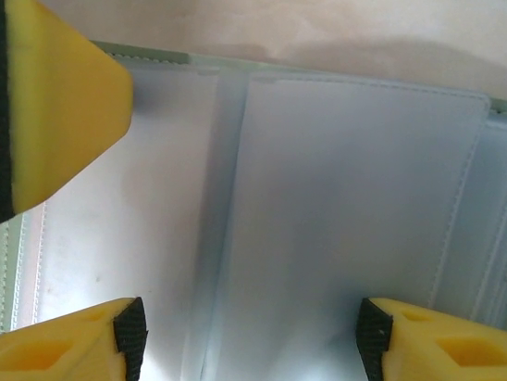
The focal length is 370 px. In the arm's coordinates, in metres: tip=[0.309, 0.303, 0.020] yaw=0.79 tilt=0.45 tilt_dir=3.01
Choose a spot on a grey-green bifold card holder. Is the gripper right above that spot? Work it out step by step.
Grey-green bifold card holder: at (266, 196)
Where the gripper would land: (257, 310)
Offset right in the image ≈ 0.002 m
Offset up in the image ≈ 0.030 m
Image right, in the arm's axes = (cos(yaw), sin(yaw)) = (cos(0.79), sin(0.79)) = (0.704, 0.710)
Image up, in the arm's axes = (-sin(yaw), cos(yaw)) = (-0.710, 0.704)
Move = offset right * image right + offset up * image up = 0.002 * (0.704, 0.710) + 0.030 * (-0.710, 0.704) = (-0.020, 0.023) m
Goal = tip + move = (0.309, 0.303) + (-0.020, 0.023) = (0.289, 0.326) m
Length of the move = sqrt((-0.020)^2 + 0.023^2) = 0.030 m
Lined up (within 0.02 m)? 0.030 >= 0.02, so no
